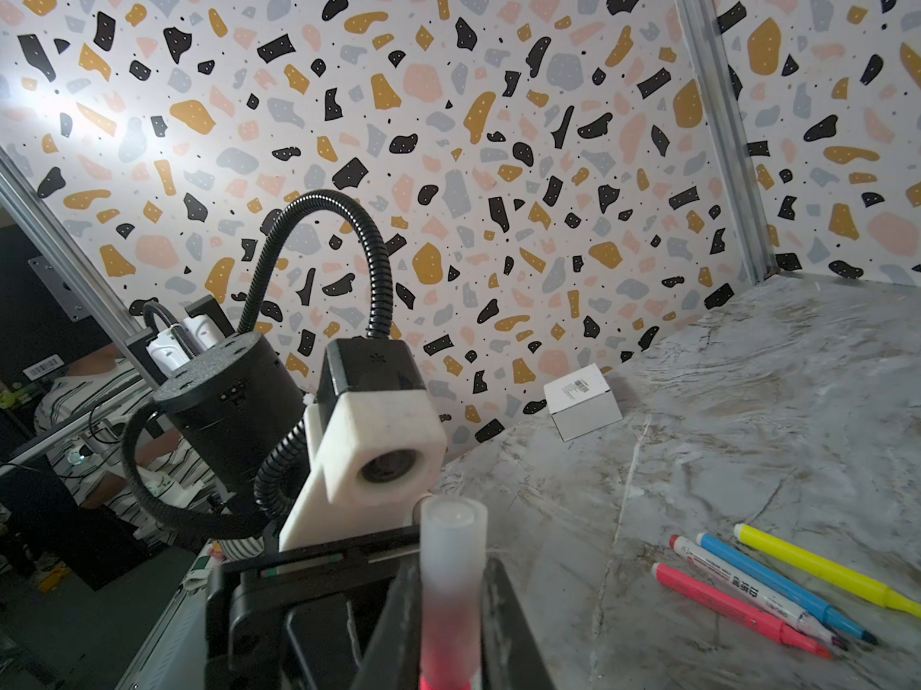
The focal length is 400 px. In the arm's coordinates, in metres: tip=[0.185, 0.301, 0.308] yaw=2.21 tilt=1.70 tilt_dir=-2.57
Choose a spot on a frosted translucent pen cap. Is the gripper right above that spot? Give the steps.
Frosted translucent pen cap: at (452, 553)
Going straight down, the gripper lands at: (454, 580)
Gap right in the picture ≈ 0.006 m
Gap up in the picture ≈ -0.010 m (as if seen from straight overhead; perspective puts the point's pixel above the landing spot)
Picture right, in the arm's axes = (cos(yaw), sin(yaw)) = (cos(2.21), sin(2.21)) = (-0.597, 0.803)
Picture up, in the arm's axes = (-sin(yaw), cos(yaw)) = (-0.803, -0.597)
Move = gap right × picture right + gap up × picture up = 0.006 × (-0.597, 0.803) + (-0.010) × (-0.803, -0.597) = (0.004, 0.011) m
Goal = tip + move = (0.185, 0.301) + (0.004, 0.011) = (0.189, 0.312) m
Distance to move = √(0.004² + 0.011²) = 0.012 m
Lined up (within 0.02 m)? 0.012 < 0.02, so yes
